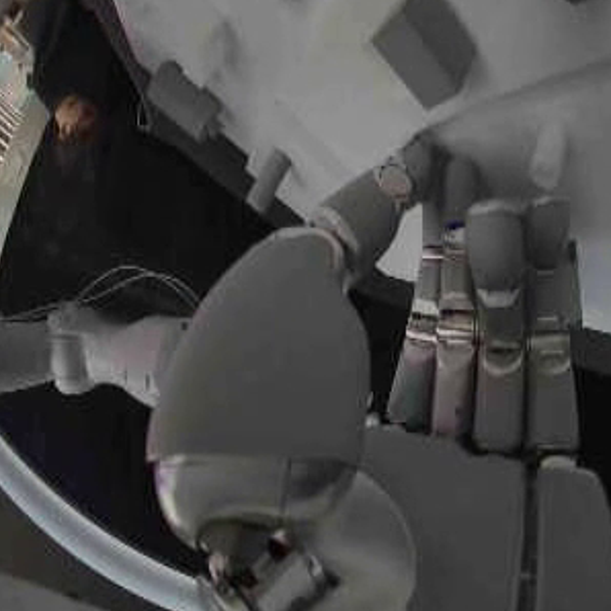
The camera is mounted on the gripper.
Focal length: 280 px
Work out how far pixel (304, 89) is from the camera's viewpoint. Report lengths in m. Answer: 0.129m
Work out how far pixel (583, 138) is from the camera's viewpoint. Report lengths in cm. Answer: 4.8cm
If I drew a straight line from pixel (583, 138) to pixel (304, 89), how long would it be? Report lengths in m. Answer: 0.127m
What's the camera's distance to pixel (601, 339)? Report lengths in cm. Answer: 12.3cm
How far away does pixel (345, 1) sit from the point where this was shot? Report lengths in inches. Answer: 2.6in
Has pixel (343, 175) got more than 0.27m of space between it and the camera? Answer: no
